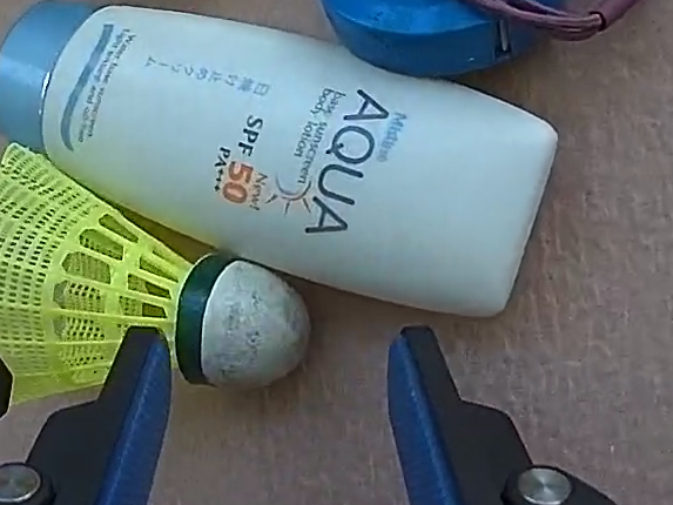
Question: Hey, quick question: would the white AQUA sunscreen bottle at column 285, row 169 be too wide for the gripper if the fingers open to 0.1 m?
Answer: No

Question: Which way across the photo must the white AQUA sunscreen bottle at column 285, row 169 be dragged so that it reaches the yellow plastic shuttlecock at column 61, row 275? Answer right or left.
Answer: Left

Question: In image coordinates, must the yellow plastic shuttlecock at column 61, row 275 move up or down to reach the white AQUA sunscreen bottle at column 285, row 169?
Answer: Up

